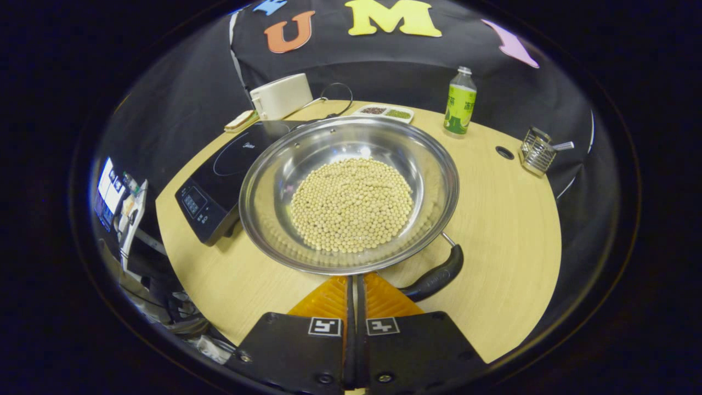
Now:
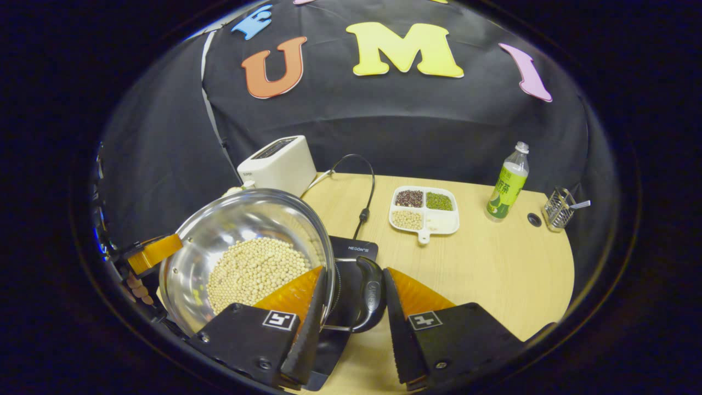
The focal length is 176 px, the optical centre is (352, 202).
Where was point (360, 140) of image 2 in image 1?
[353, 79]
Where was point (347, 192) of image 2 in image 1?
[329, 109]
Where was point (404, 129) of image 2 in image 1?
[388, 71]
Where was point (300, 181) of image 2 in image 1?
[296, 104]
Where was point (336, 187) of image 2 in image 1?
[323, 107]
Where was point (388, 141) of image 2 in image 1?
[375, 80]
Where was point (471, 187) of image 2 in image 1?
[439, 114]
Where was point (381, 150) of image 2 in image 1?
[370, 87]
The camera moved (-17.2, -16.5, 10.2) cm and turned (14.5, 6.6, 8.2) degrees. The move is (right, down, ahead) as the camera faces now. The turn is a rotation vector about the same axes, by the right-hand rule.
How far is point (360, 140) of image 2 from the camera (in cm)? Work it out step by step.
Match in image 1: (353, 79)
Lens distortion: too large to triangulate
Depth ≈ 60.2 cm
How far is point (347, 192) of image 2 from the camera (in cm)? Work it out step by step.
Match in image 1: (329, 109)
Lens distortion: too large to triangulate
Depth ≈ 49.9 cm
